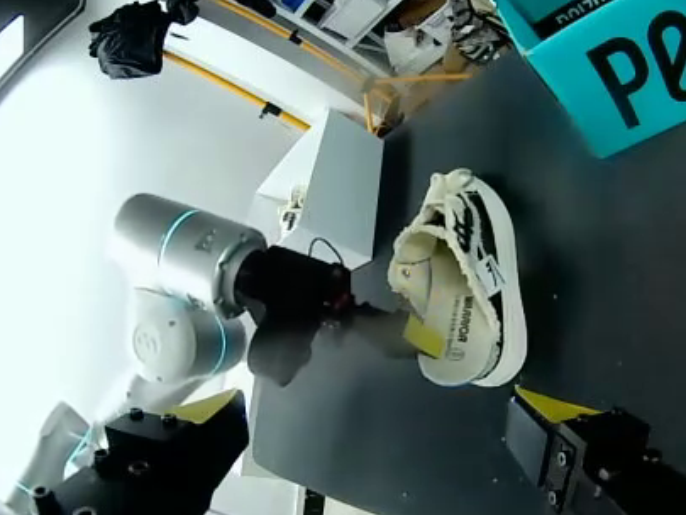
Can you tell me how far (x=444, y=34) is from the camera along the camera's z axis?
6.404 feet

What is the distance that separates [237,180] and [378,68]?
1313 millimetres

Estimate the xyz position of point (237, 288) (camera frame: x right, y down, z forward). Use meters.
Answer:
(-0.097, 0.028, 0.319)

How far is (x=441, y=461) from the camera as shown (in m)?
0.324

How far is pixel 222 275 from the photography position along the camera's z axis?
315 millimetres

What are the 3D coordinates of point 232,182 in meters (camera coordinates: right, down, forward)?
(-0.617, -0.419, 1.892)

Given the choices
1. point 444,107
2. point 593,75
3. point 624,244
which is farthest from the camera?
point 444,107

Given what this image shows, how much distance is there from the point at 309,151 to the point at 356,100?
5.958 ft

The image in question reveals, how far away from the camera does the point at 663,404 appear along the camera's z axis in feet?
0.545

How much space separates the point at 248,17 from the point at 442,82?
1264mm

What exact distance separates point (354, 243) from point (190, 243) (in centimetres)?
31.1

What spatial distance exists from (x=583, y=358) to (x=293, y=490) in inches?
71.53

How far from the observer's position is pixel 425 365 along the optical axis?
0.968ft

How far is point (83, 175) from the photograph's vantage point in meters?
1.385

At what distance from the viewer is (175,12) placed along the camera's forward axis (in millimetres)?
1498

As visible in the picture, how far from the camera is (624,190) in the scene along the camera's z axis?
25.7 cm

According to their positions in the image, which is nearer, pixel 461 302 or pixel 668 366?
pixel 668 366

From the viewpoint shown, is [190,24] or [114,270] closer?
[114,270]

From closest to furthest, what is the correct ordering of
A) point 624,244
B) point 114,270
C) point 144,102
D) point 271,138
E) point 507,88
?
point 624,244 < point 507,88 < point 114,270 < point 144,102 < point 271,138

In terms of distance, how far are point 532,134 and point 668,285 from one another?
26.1 cm

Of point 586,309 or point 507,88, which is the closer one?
point 586,309

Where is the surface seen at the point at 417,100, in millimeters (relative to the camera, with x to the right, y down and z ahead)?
(466, -1031, 2139)

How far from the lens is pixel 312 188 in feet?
1.857
